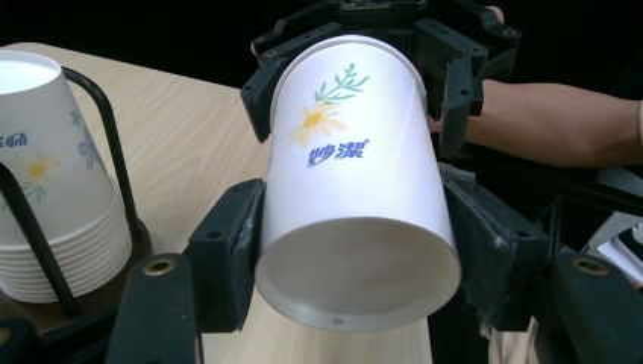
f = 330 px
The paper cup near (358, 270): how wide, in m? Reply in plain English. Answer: Side to side, the width of the paper cup near (358, 270) is about 0.045 meters.
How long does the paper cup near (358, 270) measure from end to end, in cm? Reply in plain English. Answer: Tip to tip, the paper cup near (358, 270) measures about 8.9 centimeters.
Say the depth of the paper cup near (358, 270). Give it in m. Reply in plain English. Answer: From the lens, the paper cup near (358, 270) is about 0.080 meters away.
